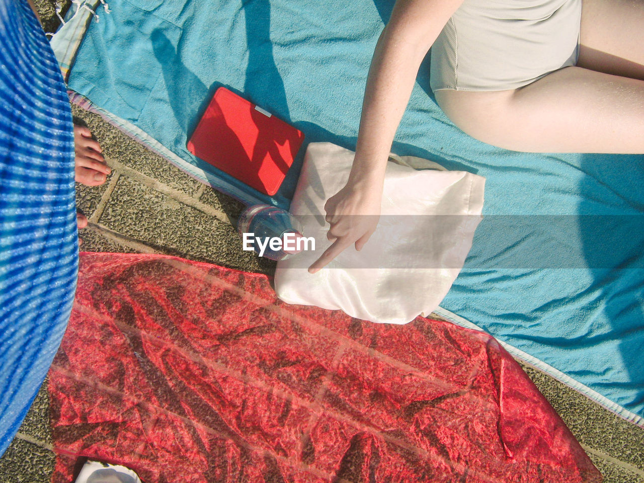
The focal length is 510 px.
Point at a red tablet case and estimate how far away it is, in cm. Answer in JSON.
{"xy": [245, 141], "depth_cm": 87.4}
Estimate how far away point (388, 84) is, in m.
0.63
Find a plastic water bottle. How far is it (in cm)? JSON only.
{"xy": [269, 231], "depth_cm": 85.8}
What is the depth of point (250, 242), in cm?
89.1
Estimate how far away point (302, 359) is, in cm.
87.9
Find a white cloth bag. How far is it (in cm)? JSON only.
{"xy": [395, 245], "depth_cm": 88.4}
